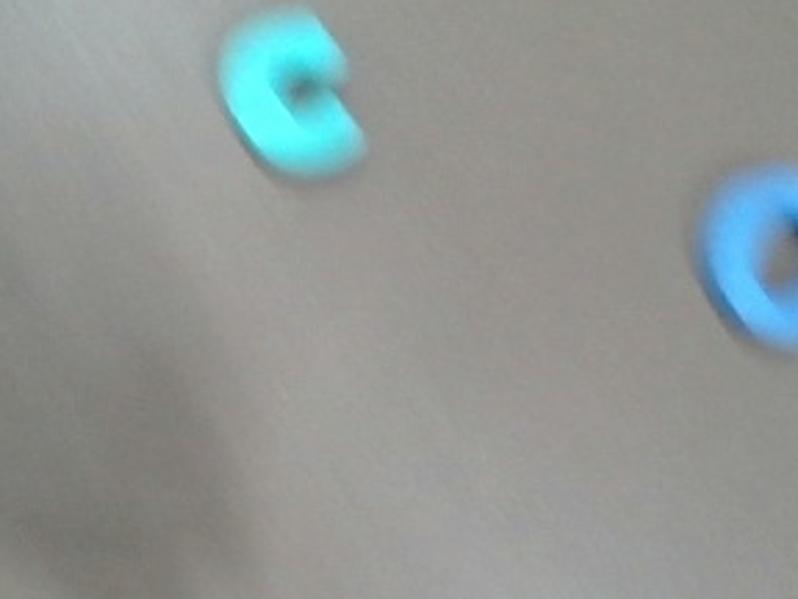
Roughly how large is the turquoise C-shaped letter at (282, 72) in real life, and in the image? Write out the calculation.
True size ≈ 3.1 cm
Edges: (269, 12), (305, 175)
Size in the image = √((305 - 269)² + (175 - 12)²) = 167 px
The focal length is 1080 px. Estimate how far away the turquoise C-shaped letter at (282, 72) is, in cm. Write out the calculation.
Depth = focal length × true size / size in the image = 1080 × 3.1 / 167 = 20.0 cm
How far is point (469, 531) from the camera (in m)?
0.212
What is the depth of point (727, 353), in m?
0.217
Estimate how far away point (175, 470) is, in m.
0.202
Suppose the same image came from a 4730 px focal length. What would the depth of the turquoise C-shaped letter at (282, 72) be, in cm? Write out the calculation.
Depth = focal length × true size / size in the image = 4730 × 3.1 / 167 = 87.8 cm
